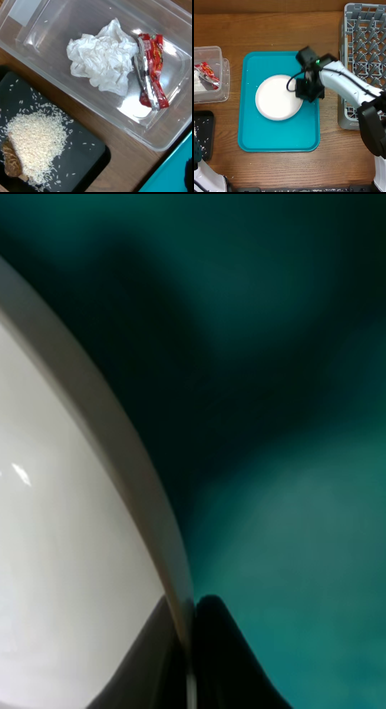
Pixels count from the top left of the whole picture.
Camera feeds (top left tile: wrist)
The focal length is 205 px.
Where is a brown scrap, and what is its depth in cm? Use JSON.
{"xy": [11, 158], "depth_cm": 40.0}
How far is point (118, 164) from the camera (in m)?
0.404
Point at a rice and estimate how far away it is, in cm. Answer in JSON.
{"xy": [34, 143], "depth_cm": 40.8}
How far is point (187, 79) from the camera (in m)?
0.382
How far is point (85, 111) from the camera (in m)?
0.405
